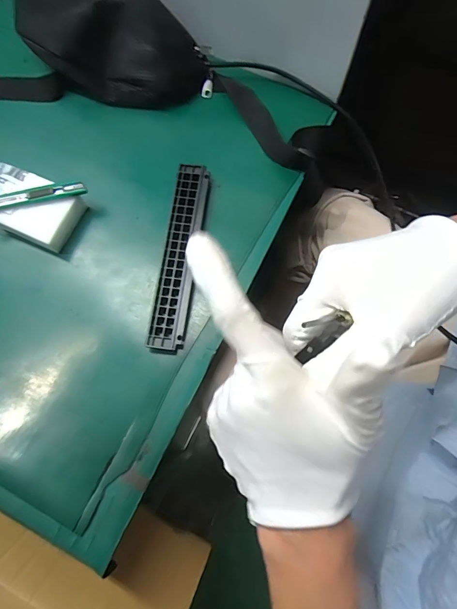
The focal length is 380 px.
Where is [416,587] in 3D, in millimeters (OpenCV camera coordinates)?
(116, 175, 238)

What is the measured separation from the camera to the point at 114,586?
0.48 metres

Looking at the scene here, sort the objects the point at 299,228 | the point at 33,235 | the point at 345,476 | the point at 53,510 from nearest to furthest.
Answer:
the point at 345,476 < the point at 53,510 < the point at 33,235 < the point at 299,228

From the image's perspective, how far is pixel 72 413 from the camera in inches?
16.54

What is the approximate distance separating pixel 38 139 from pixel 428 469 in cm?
59.2

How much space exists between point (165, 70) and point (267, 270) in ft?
1.12

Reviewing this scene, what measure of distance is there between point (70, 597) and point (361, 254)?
0.51 metres

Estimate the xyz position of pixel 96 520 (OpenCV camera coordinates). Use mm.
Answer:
(-135, 221, 393)

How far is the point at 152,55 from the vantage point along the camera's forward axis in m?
0.48

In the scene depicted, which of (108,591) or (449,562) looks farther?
(108,591)

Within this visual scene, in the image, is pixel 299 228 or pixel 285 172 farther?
pixel 299 228

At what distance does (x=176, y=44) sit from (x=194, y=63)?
30 millimetres

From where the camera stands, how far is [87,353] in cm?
44.8

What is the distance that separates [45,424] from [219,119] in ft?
1.40

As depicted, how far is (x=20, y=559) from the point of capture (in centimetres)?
46.4

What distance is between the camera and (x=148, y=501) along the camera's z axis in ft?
1.99

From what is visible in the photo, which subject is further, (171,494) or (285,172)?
(171,494)

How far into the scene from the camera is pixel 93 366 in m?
0.44

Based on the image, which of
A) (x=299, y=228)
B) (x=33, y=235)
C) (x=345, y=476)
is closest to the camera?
(x=345, y=476)

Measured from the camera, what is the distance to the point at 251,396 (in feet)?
0.63

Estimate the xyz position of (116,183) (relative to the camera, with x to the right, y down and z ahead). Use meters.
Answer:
(-0.146, -0.159, 0.504)

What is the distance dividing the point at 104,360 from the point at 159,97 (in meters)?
0.35

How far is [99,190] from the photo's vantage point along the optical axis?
503mm
